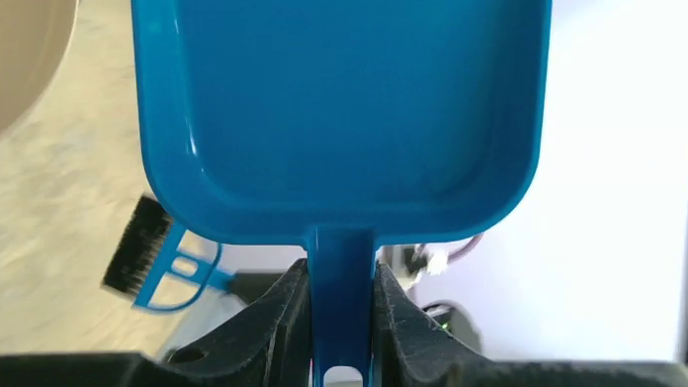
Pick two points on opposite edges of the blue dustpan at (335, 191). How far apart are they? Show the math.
Physical span ≈ 10.8 cm
Endpoints: (154, 191), (524, 191)
Apparent span = 524 - 154 = 370 px
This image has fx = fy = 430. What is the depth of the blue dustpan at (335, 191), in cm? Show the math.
Distance from the camera = focal length × physical span / apparent span = 430 × 10.8 / 370 = 12.6 cm
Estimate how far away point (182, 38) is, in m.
0.132
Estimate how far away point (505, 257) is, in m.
0.805
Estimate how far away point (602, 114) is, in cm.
69.0
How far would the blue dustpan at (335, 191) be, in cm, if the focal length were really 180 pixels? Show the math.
Distance from the camera = focal length × physical span / apparent span = 180 × 10.8 / 370 = 5.3 cm
